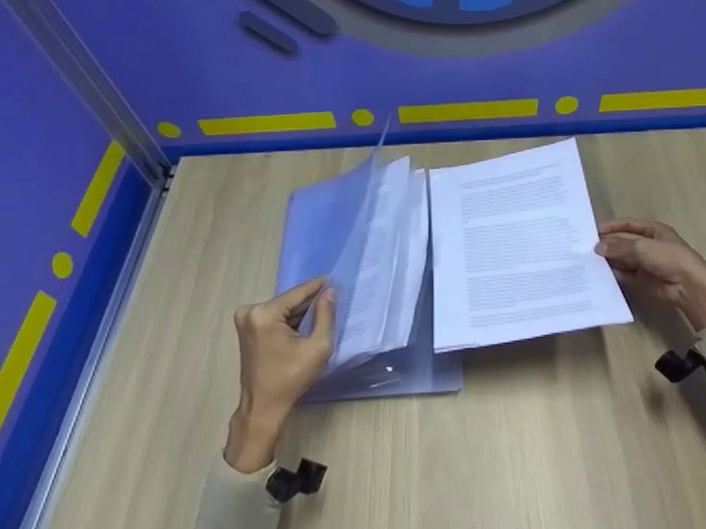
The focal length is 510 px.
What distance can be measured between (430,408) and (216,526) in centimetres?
25.3

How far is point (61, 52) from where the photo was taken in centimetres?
72.8

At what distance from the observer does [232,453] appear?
0.475m

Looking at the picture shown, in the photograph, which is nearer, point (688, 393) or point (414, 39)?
point (688, 393)

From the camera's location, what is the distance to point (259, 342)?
46.6 centimetres

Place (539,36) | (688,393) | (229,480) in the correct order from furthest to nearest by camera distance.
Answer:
1. (539,36)
2. (688,393)
3. (229,480)

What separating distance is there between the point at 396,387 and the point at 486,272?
17.5 cm

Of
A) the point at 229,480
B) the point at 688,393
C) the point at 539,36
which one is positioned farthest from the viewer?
the point at 539,36

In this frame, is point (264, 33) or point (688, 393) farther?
point (264, 33)

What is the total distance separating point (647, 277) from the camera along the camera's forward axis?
22.57 inches

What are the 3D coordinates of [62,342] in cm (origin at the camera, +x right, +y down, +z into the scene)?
(-37.7, 10.1, 75.9)

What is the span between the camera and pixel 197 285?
2.507 ft

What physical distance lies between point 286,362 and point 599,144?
598mm

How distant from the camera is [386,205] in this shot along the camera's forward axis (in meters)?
0.672

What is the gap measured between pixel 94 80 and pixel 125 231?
0.769ft

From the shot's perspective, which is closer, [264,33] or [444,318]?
[444,318]

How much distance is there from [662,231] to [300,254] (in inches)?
18.38

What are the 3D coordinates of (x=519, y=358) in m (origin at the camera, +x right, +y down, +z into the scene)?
(0.202, 0.115, 0.604)

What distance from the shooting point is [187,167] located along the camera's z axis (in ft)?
2.947

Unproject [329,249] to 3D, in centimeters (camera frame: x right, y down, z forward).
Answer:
(-2.8, -2.0, 69.3)

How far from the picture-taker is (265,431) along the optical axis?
46.6 centimetres

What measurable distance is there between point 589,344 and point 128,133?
0.751 meters

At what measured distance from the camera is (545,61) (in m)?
0.689
